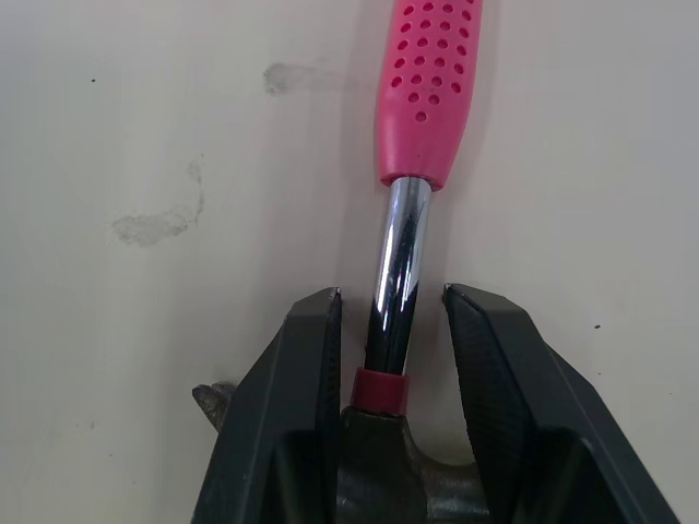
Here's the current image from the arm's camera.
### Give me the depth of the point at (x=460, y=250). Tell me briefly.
Maybe 0.10 metres.

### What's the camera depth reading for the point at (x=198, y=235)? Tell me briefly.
Somewhere near 0.10 metres.

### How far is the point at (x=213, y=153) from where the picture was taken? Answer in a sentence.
It's about 0.11 metres away.

